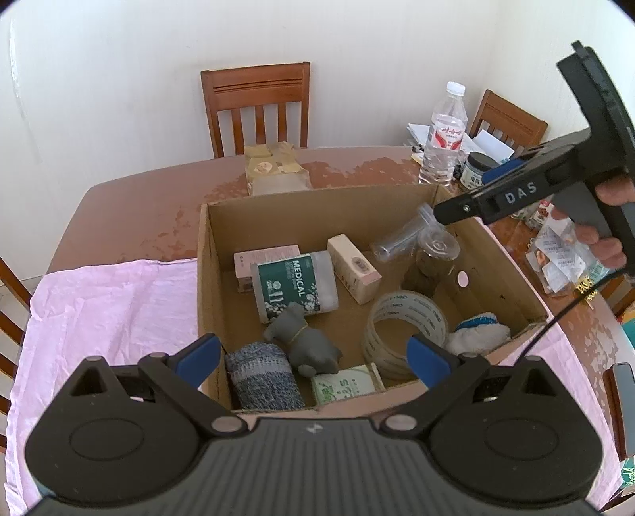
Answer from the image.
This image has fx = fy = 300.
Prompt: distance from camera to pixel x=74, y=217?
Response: Roughly 42.9 cm.

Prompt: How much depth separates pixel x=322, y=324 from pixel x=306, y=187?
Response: About 14.7 cm further away.

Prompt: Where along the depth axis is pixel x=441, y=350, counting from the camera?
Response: It's about 10.9 cm away.

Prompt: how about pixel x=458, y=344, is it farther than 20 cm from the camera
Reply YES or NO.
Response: YES.

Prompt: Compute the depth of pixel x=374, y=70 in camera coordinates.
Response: The depth is 95.6 cm.

